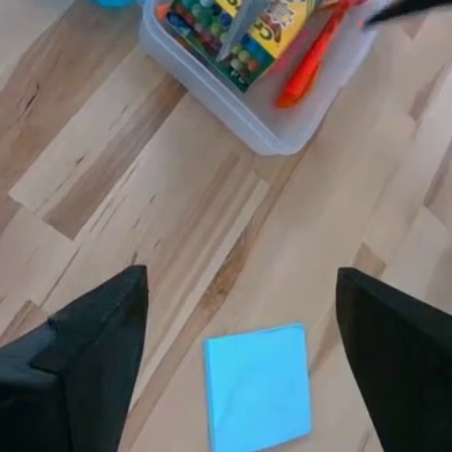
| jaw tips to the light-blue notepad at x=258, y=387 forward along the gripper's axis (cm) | 13.9 |
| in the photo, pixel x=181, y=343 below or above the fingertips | below |
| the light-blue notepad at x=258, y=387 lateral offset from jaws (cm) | 2.1 right |
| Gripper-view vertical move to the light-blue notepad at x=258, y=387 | down |
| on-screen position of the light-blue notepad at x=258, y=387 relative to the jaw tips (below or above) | below |
